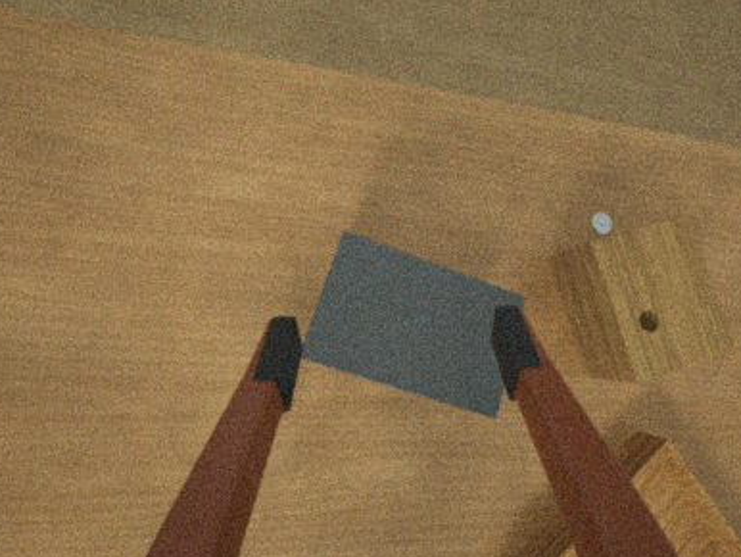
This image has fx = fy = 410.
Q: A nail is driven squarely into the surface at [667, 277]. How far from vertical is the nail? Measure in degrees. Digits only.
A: 0
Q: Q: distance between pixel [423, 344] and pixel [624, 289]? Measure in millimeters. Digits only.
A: 168
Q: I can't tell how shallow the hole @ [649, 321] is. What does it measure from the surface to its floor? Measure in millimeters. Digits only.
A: 15
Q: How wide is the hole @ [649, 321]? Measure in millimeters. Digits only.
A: 16
